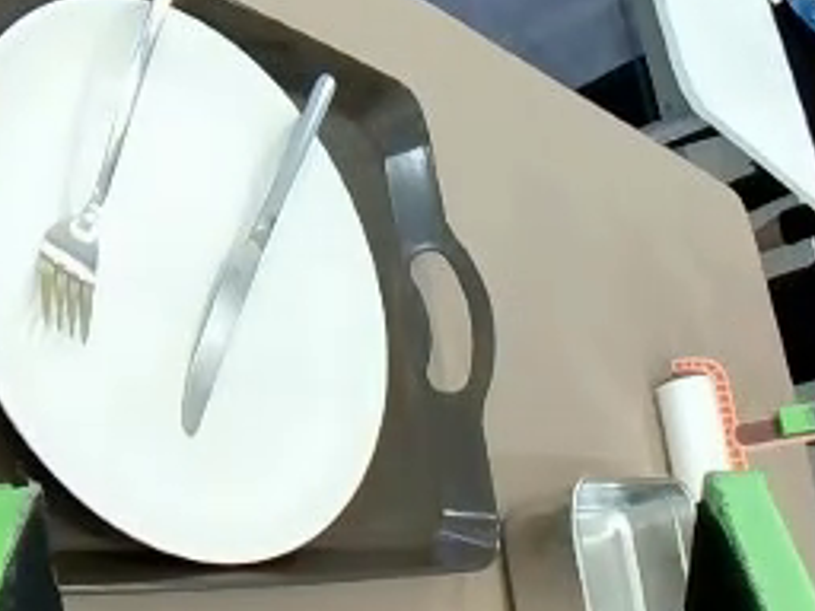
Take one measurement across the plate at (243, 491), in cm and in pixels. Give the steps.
Physical span ≈ 25.1 cm
Edge pixels: (32, 15), (297, 544)
Span in the image = √((297 − 32)² + (544 − 15)²) = 592 px
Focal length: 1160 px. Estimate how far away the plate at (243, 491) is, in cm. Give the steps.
Depth = focal length × physical span ÷ span in the image = 1160 × 25.1 ÷ 592 = 49.2 cm
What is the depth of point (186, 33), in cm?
54.0
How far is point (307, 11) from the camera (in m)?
0.68
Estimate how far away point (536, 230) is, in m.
0.82
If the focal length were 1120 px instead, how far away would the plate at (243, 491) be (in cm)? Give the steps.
Depth = focal length × physical span ÷ span in the image = 1120 × 25.1 ÷ 592 = 47.5 cm
